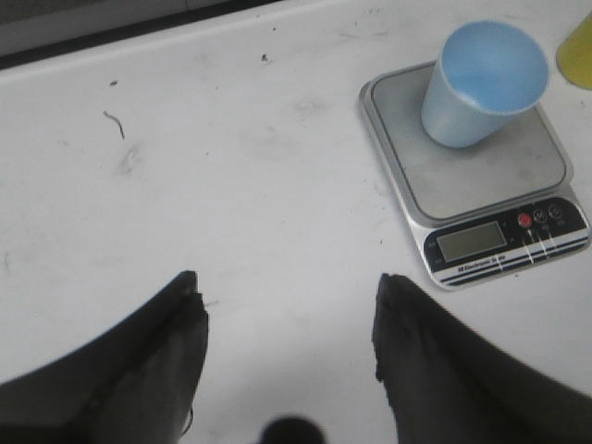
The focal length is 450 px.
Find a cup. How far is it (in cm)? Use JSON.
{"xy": [490, 76], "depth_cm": 35.1}
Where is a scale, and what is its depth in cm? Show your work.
Position in the image: (492, 208)
Edges: (397, 197), (553, 132)
Size in pixels = sqrt((553 - 397)^2 + (197 - 132)^2) = 169 px
Real size: about 14.4 cm
Distance from the camera = focal length * real size / size in pixels = 450 * 14.4 / 169 = 38.3 cm
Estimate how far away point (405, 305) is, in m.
0.102
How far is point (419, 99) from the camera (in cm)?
39.5
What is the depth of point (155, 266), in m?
0.382
